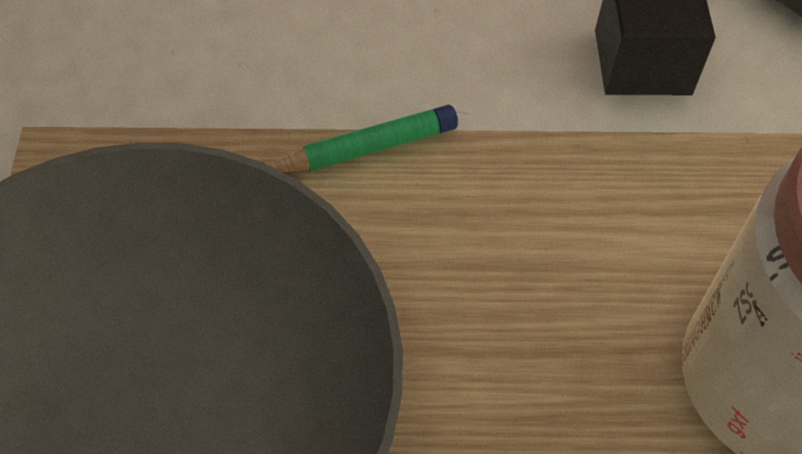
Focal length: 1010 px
How much distance separates the camera from the pen near 369,140? 412 millimeters
Could you estimate how far the cube near 653,45 is from the camera? 414 millimeters
What's the depth to point 62,200? 371 millimeters
Is the gap between the camera and point 92,347 smaller than 200 millimeters? No
how far between the pen near 369,140 and the cube near 653,45 122 millimeters
